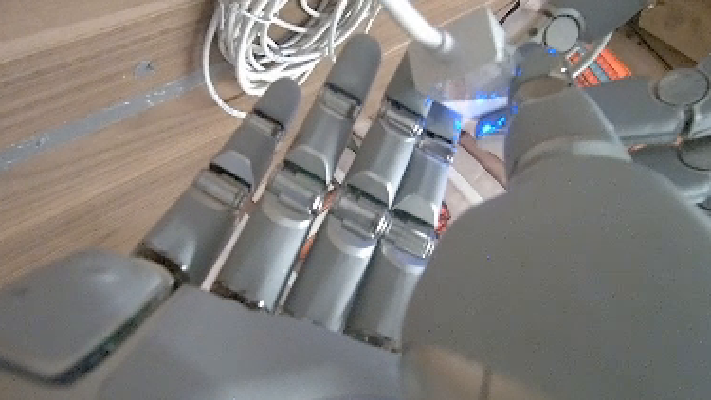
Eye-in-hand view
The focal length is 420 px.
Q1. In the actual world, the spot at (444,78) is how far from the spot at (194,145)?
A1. 35.7 centimeters.

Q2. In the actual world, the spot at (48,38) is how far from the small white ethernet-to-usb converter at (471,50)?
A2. 24.0 centimeters.

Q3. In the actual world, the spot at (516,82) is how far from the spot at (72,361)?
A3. 11.4 centimeters.

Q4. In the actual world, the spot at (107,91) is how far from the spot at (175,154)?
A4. 12.3 centimeters.

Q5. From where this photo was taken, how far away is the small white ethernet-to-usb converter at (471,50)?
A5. 11.8 centimeters.

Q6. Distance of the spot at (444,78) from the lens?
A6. 12.3 centimeters.

